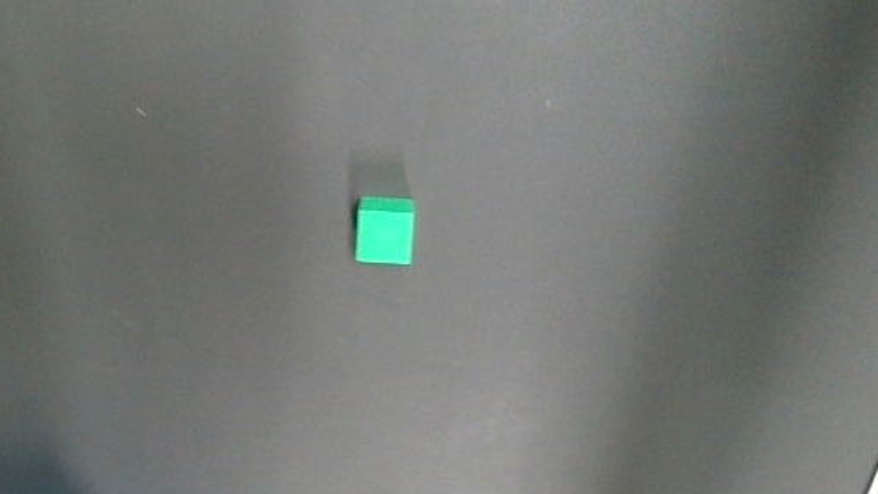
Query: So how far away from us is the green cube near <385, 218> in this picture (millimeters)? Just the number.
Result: 430
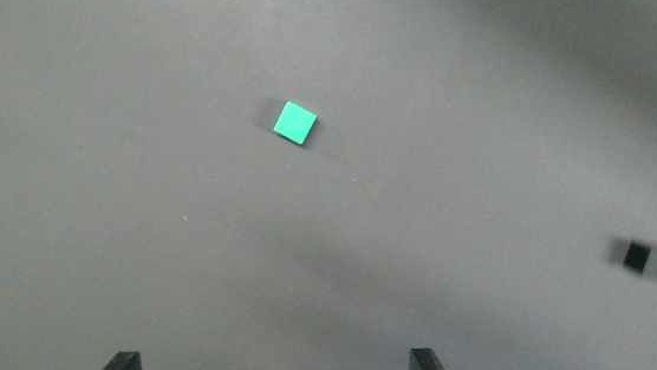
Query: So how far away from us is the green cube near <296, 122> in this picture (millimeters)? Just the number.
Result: 503
